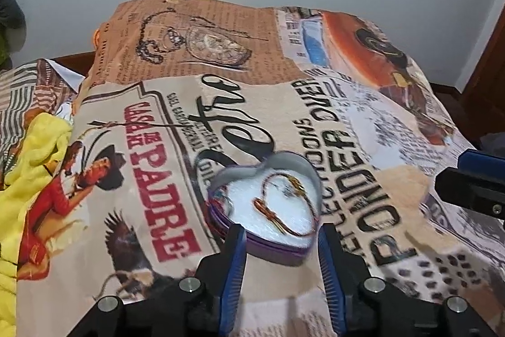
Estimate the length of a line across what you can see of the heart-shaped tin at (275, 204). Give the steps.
Physical span: about 9.7 cm
Opposite edges: (210, 183), (319, 219)
Span in the image = sqrt((319 - 210)^2 + (219 - 183)^2) = 115 px
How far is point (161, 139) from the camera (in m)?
0.272
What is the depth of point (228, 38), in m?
0.540
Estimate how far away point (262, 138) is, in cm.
30.0
